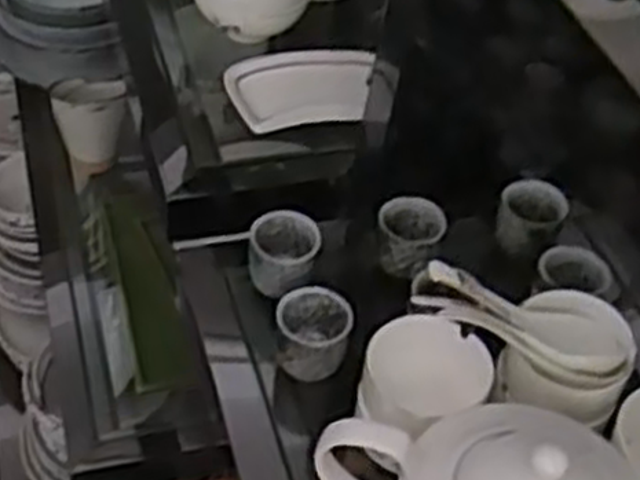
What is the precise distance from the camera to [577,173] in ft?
6.693

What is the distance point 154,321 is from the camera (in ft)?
4.001

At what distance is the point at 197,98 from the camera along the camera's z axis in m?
1.002

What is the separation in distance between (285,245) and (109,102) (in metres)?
0.554

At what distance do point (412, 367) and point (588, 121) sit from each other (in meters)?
1.462

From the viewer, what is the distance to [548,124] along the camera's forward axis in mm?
2049

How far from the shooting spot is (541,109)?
209.0 centimetres

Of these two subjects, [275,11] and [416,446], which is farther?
[275,11]

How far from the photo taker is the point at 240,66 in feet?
2.995

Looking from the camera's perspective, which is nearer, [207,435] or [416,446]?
[416,446]

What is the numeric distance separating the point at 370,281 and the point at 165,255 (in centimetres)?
49.1

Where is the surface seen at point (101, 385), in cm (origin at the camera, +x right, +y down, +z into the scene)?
(-29.4, 19.6, 140.6)

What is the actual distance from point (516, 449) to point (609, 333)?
0.483ft

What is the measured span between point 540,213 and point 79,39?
792mm

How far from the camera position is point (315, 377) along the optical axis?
0.691 meters

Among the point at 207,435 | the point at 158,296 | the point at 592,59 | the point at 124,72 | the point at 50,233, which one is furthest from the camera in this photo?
the point at 592,59

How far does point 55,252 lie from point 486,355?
1.088m

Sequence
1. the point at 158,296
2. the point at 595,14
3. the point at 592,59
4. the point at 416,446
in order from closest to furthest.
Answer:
the point at 595,14, the point at 416,446, the point at 158,296, the point at 592,59

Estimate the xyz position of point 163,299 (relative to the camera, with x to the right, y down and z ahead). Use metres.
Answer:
(-0.184, 0.069, 1.225)

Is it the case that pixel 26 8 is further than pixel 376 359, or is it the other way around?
pixel 26 8

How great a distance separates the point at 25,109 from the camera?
1413mm

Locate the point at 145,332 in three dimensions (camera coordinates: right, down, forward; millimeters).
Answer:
(-205, 108, 1228)

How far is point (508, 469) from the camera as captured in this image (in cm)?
56.0
